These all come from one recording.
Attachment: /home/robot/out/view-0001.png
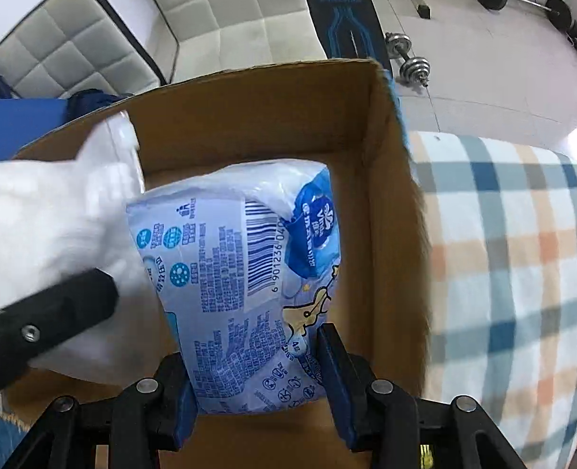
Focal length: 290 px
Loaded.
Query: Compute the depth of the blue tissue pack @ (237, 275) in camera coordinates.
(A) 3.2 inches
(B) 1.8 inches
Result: A
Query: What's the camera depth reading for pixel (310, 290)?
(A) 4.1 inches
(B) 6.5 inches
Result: A
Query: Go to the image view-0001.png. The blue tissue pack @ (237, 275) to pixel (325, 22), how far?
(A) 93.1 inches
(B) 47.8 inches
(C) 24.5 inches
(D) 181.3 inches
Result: B
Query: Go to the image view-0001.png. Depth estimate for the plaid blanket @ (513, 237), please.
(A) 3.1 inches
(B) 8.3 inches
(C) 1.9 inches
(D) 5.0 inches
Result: B
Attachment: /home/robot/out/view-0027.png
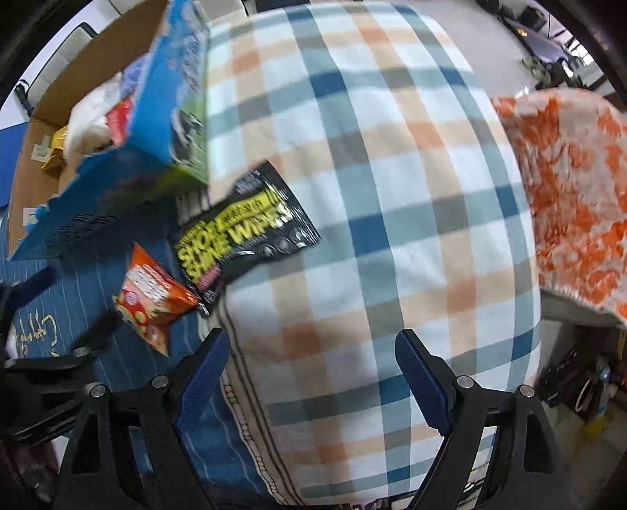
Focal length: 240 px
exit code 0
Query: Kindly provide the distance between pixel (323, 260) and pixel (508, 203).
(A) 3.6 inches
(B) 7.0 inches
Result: B
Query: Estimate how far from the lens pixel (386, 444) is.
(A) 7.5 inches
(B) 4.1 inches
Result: A
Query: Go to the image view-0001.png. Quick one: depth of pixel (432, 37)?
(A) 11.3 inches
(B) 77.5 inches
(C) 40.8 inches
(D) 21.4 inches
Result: C
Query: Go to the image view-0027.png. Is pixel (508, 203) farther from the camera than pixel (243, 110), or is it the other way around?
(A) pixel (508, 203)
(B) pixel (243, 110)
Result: B
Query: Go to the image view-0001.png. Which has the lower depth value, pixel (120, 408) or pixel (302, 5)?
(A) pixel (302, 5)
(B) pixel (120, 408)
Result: B
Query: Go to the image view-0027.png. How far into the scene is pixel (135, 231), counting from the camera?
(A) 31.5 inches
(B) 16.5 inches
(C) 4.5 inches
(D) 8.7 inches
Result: D
